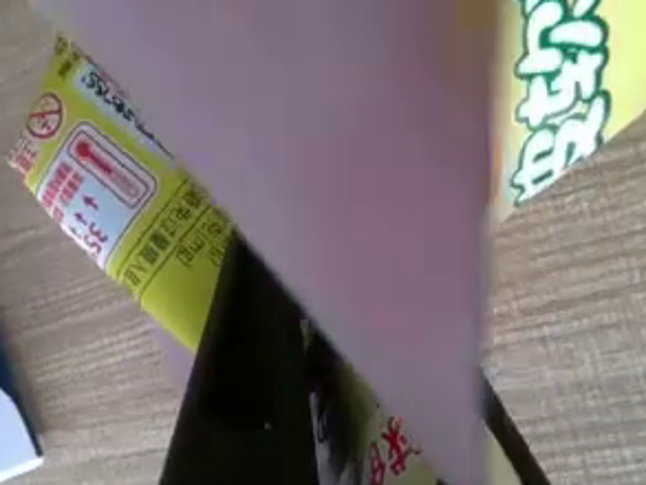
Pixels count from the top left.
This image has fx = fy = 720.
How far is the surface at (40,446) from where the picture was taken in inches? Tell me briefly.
It's about 8.0 inches away.

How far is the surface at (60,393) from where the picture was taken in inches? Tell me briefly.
It's about 7.8 inches away.

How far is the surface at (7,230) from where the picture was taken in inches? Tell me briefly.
It's about 7.8 inches away.

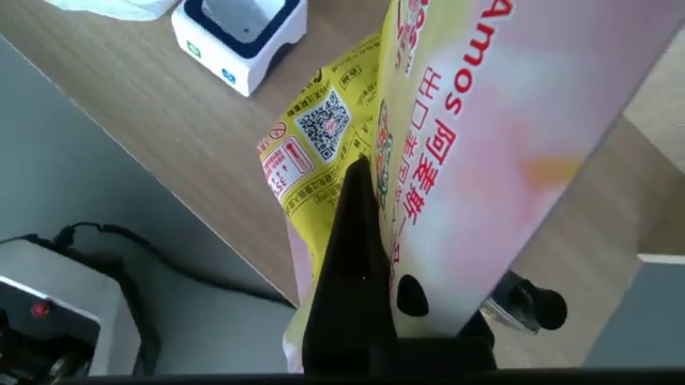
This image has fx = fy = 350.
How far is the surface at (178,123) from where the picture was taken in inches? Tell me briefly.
It's about 14.7 inches away.

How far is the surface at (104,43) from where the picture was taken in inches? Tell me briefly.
It's about 14.4 inches away.

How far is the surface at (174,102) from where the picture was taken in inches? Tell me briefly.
It's about 14.7 inches away.

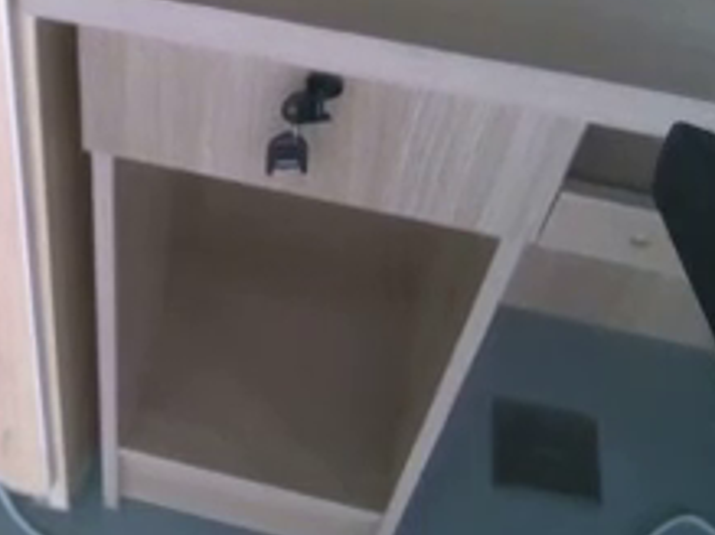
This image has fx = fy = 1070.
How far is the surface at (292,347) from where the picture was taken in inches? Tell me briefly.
It's about 42.1 inches away.

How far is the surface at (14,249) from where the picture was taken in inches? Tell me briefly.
It's about 28.0 inches away.

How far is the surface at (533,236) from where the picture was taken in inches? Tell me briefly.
It's about 26.3 inches away.

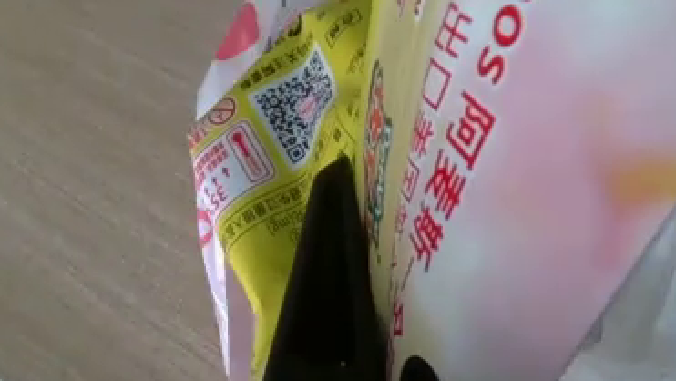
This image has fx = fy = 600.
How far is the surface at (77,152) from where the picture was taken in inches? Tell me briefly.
It's about 12.6 inches away.

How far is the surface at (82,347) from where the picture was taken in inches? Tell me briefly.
It's about 11.9 inches away.

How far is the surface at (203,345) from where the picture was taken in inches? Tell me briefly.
It's about 11.7 inches away.

